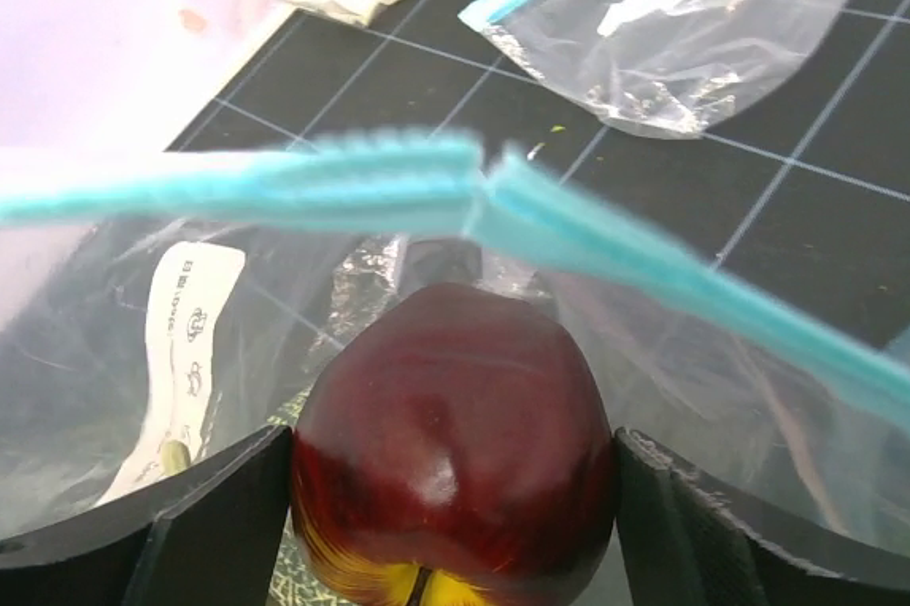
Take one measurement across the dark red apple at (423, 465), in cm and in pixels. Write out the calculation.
Physical span ≈ 7.0 cm
Endpoints: (291, 465), (615, 465)
Apparent span = 615 − 291 = 324 px
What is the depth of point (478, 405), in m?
0.117
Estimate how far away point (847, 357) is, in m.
0.272
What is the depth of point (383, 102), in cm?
44.5
